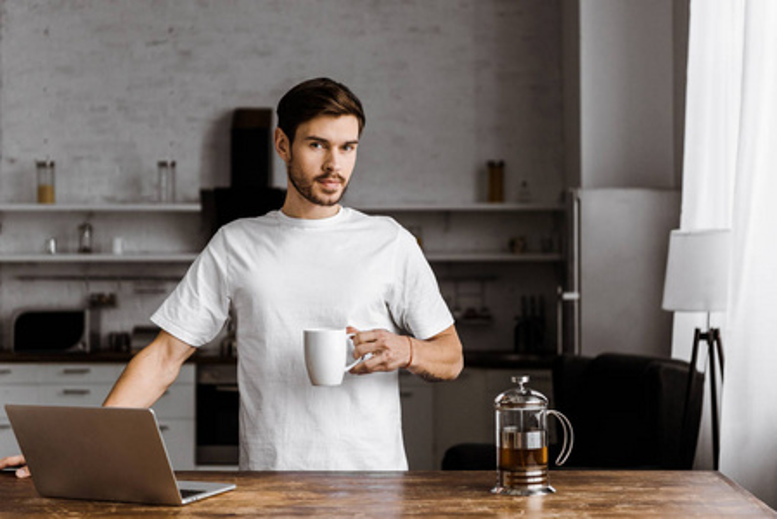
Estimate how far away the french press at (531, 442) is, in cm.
172.9
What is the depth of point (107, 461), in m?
1.620
